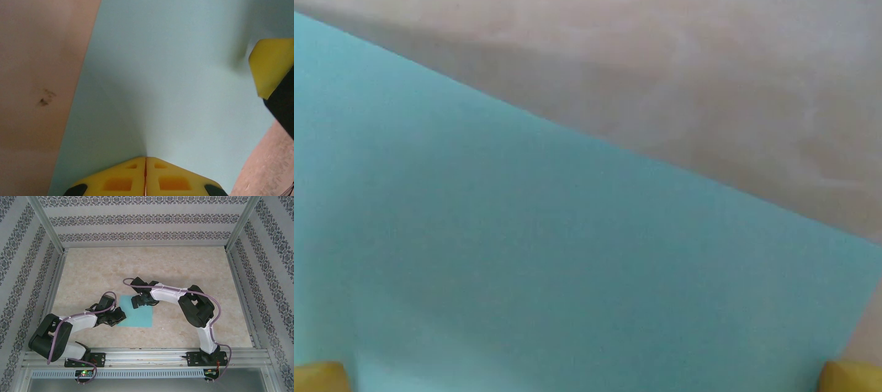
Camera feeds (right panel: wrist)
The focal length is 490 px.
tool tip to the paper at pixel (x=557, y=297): 2 cm
